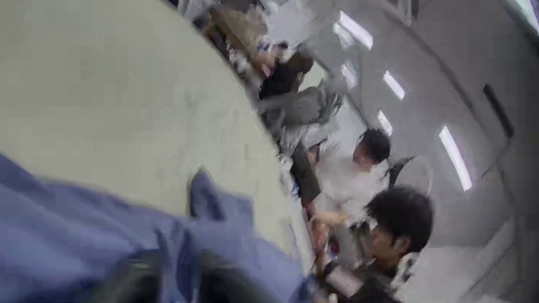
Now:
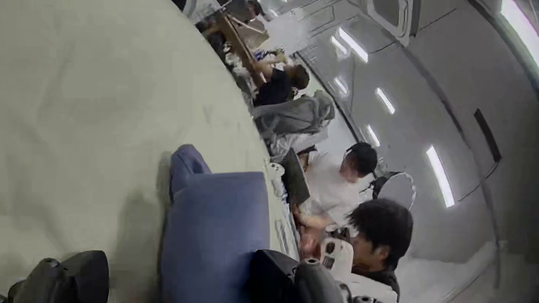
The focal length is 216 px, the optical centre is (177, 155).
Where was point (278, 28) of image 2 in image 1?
[280, 20]
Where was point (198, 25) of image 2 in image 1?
[194, 22]
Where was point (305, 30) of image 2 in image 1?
[307, 19]
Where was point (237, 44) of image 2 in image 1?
[236, 39]
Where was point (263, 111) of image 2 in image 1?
[269, 105]
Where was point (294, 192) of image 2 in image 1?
[306, 187]
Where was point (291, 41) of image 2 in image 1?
[294, 32]
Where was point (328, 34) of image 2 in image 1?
[330, 21]
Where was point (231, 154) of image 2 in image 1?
[222, 146]
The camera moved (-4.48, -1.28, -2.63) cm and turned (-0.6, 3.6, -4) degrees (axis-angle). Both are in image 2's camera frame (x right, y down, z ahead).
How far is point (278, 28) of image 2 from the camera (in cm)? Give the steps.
Same point in image 1: (280, 20)
Lens distortion: too large to triangulate
Depth ≈ 553.7 cm
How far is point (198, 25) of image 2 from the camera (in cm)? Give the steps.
Same point in image 1: (194, 22)
Lens distortion: too large to triangulate
Depth ≈ 130.5 cm
